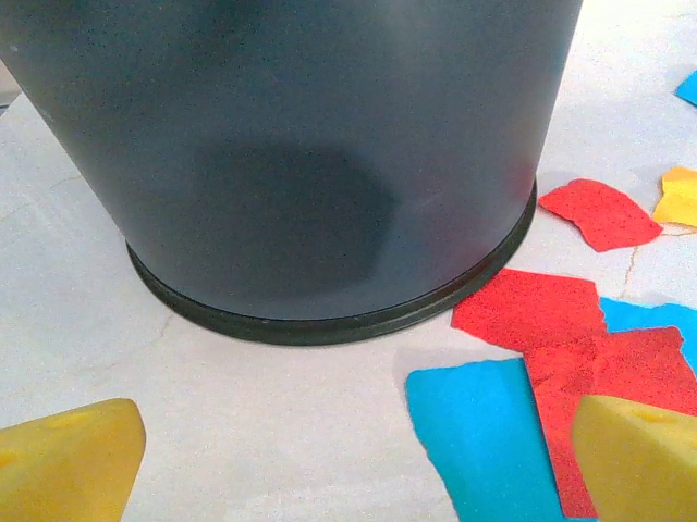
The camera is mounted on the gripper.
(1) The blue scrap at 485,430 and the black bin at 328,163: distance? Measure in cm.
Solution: 10.7
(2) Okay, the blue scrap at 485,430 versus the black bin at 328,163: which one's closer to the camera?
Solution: black bin
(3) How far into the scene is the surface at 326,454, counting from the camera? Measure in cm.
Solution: 15.1
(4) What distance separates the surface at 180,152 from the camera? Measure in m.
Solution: 0.116
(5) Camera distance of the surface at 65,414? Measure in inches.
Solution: 3.3
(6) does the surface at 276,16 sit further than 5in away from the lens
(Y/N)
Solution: N
